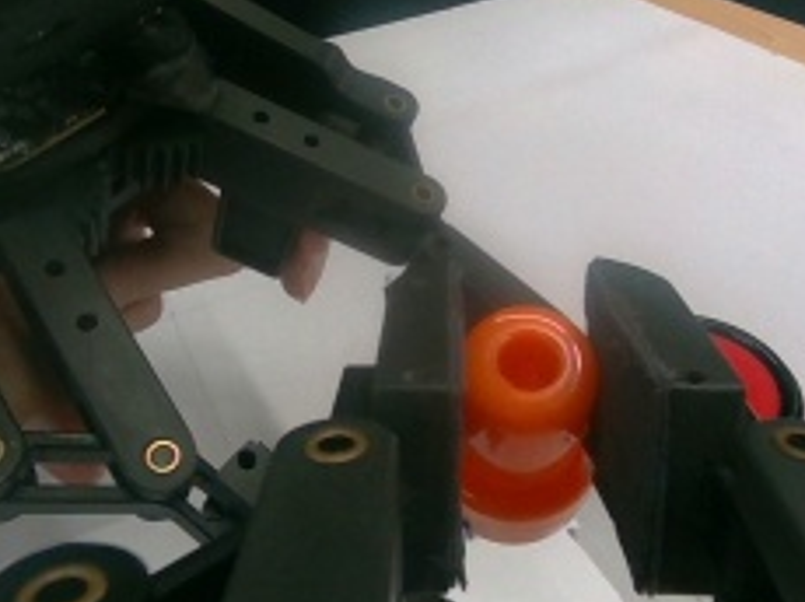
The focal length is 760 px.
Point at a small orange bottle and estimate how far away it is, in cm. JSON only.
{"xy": [533, 362], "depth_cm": 9.4}
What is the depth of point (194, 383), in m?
0.273
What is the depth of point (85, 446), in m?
0.112
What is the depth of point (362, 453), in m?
0.065
